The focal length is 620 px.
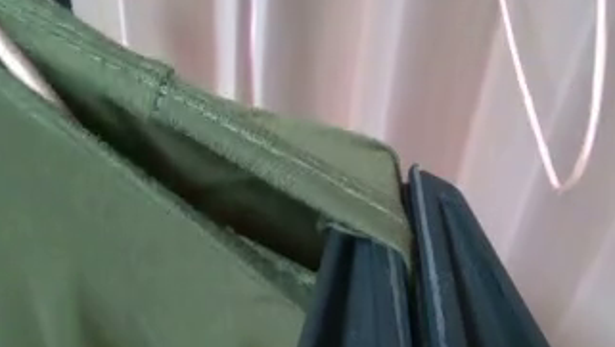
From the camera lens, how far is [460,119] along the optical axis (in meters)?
0.73

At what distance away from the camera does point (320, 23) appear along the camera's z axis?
0.73 metres

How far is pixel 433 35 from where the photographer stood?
0.68 meters

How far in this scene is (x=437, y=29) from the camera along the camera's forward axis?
2.209ft

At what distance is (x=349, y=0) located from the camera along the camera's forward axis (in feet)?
2.30

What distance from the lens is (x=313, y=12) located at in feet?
2.38

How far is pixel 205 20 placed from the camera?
2.582 ft

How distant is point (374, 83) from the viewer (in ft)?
2.46

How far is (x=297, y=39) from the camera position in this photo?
2.476 feet
